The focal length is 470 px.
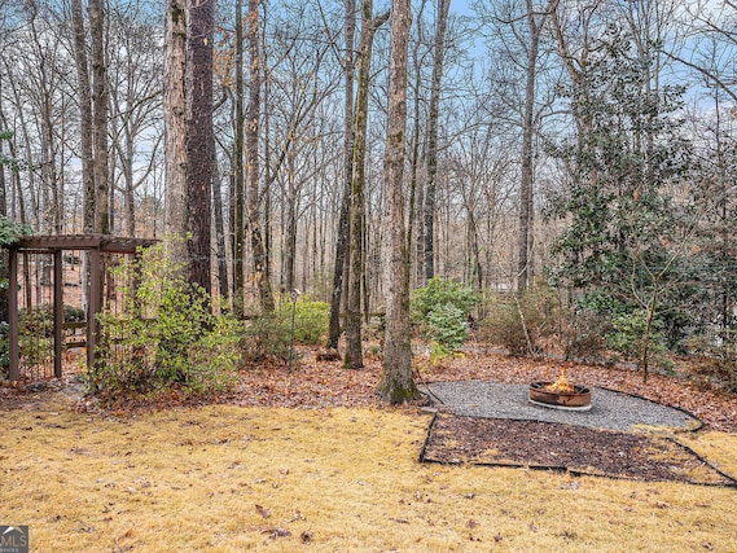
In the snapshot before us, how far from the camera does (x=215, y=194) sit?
1339 cm

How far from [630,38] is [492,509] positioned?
12824 millimetres

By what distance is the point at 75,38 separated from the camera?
8.72 metres

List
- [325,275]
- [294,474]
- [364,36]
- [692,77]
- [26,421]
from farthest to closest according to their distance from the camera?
[325,275] → [692,77] → [364,36] → [26,421] → [294,474]

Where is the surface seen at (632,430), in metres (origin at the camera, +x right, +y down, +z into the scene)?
(3.08, 1.80, 5.57)

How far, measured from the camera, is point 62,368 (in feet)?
26.6

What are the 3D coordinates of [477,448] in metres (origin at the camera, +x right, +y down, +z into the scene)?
(1.09, 1.73, 4.77)

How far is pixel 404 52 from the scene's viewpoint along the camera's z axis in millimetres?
6342

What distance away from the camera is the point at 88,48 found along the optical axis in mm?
12513

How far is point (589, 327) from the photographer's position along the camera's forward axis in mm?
10135

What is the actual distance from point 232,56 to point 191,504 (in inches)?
377

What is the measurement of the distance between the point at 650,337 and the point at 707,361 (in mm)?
1531

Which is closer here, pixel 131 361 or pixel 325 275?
pixel 131 361

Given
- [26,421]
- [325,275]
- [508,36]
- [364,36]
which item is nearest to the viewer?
[26,421]

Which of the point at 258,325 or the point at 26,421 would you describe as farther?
the point at 258,325

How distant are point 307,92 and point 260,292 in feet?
16.1

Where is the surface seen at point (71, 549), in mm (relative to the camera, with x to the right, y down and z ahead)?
(-1697, 1563, 2673)

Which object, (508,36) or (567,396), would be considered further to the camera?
(508,36)

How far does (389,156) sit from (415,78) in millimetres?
8030

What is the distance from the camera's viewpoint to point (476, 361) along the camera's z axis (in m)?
10.4

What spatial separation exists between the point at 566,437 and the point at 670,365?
5.48 metres

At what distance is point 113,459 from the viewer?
4.12m

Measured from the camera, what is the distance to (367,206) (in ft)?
65.0
